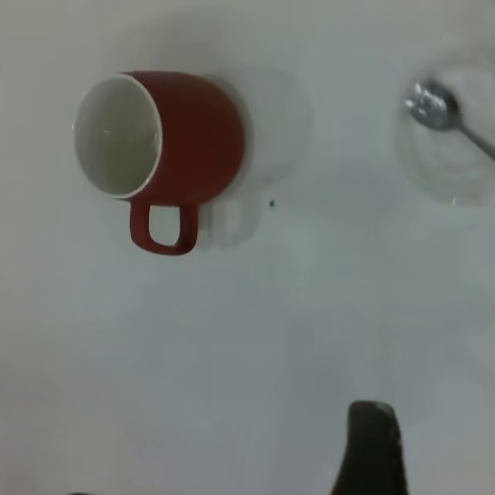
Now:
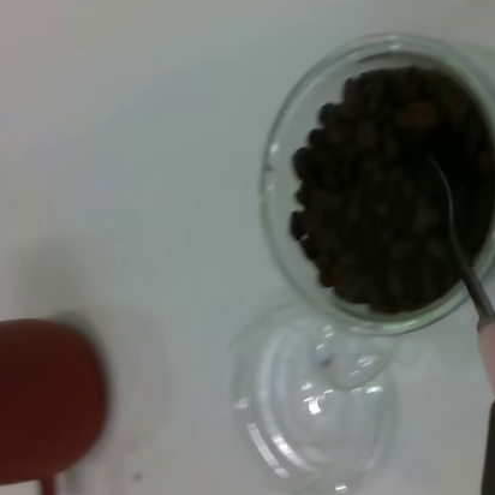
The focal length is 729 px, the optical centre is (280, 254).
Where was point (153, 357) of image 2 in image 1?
[295, 106]
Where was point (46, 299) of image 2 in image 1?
[179, 67]
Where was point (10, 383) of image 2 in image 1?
[191, 114]
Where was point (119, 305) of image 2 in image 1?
[261, 66]
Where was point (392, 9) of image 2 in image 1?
out of view
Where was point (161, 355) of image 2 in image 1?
[304, 104]
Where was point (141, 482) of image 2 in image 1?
[276, 208]
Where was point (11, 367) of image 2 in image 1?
[189, 102]
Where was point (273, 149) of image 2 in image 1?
out of view
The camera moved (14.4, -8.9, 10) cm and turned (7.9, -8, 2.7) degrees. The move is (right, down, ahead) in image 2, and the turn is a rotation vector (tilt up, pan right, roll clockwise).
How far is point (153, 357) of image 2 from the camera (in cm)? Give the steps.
Match in image 1: (295, 106)
Lens distortion: small
With the camera's turn undone = (295, 106) rotated by (-7.9, 8, -2.7) degrees = (392, 204)
Shift in x = 392 - 153 = 239 px
Pixels from centre = 392 - 280 = 112 px
Depth = (focal length * move right - pixels from centre * move ahead) / shift = (729 * 14.4 - 112 * 10) / 239 = (10497.6 - 1120) / 239 = 9377.6 / 239 = 39.2 cm
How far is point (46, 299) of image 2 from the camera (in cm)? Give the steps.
Match in image 1: (179, 67)
Lens distortion: small
With the camera's turn undone = (179, 67) rotated by (-7.9, 8, -2.7) degrees = (277, 175)
Shift in x = 277 - 46 = 231 px
Pixels from centre = 277 - 280 = -3 px
Depth = (focal length * move right - pixels from centre * move ahead) / shift = (729 * 14.4 - (-3) * 10) / 231 = (10497.6 - (-30)) / 231 = 10527.6 / 231 = 45.6 cm
